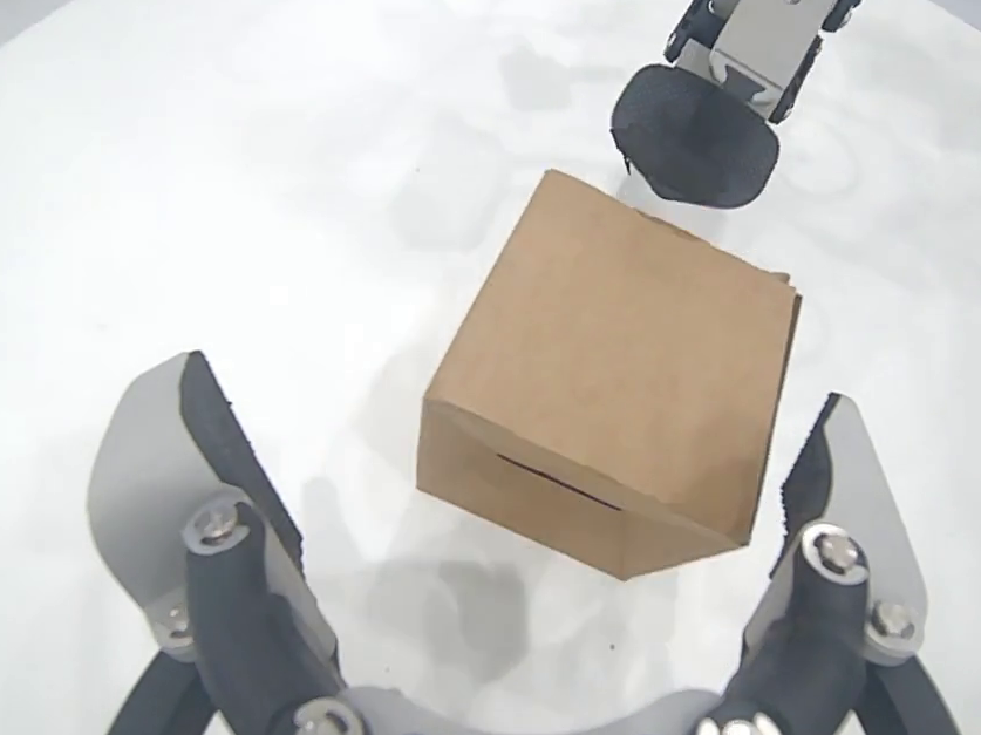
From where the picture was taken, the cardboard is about 13.3 cm away.
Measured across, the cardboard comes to 8.1 cm.
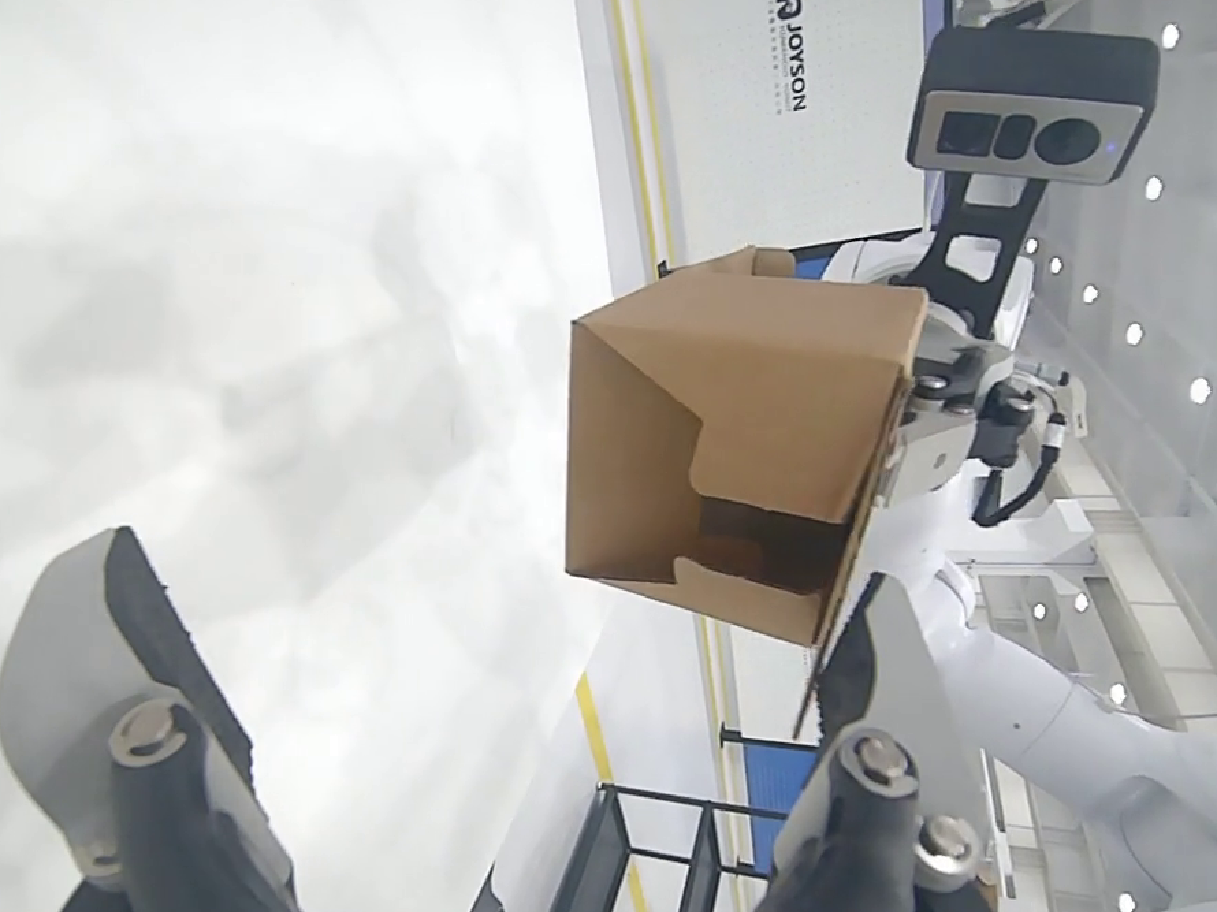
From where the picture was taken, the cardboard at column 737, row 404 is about 16.0 cm away.
